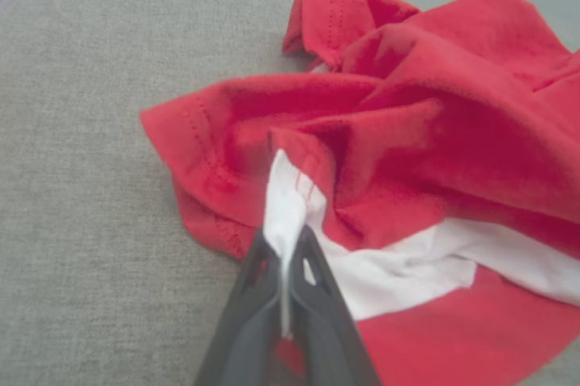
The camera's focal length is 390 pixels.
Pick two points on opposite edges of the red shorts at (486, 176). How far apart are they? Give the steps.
Actual size ≈ 15.3 cm
Opposite edges: (431, 9), (547, 361)
Size in the image = √((547 − 431)² + (361 − 9)²) = 371 px
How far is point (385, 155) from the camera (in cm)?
11.9
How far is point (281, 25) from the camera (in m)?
0.222
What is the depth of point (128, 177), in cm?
14.2
